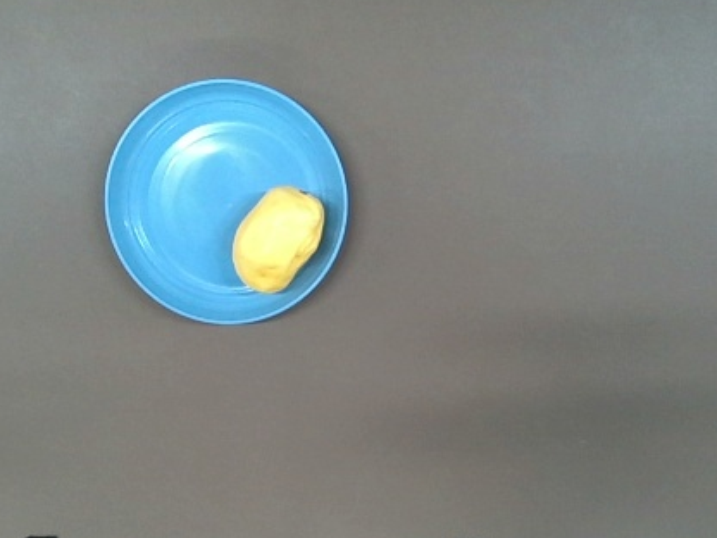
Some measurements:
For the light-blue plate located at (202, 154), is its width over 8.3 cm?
Yes.
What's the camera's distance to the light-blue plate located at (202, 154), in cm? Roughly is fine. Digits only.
56
